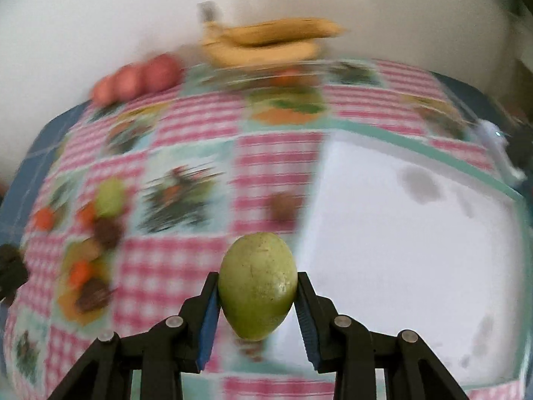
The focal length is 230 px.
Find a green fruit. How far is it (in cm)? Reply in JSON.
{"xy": [257, 275], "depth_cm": 9.5}
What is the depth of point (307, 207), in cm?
20.9
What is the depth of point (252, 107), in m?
0.281
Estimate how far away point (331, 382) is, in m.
0.141
